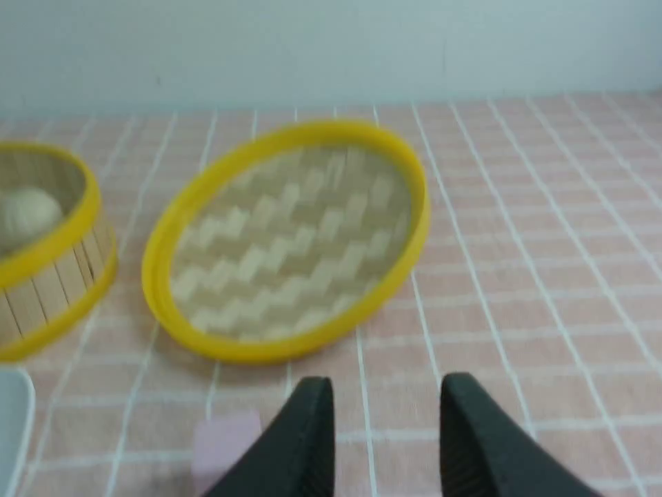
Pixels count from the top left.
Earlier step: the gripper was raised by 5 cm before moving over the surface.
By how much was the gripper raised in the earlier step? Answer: 5 cm
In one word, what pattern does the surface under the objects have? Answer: Tiled
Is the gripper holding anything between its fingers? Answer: No, nothing
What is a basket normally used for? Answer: A basket is used for holding or carrying things.
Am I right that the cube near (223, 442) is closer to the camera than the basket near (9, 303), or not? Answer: Yes.
